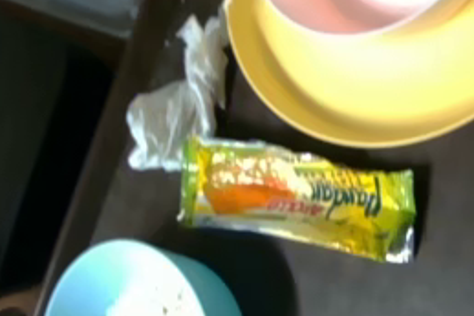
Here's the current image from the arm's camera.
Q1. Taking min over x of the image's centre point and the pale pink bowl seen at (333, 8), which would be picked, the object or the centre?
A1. The centre

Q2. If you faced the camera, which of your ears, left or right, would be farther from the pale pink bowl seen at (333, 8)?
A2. Right

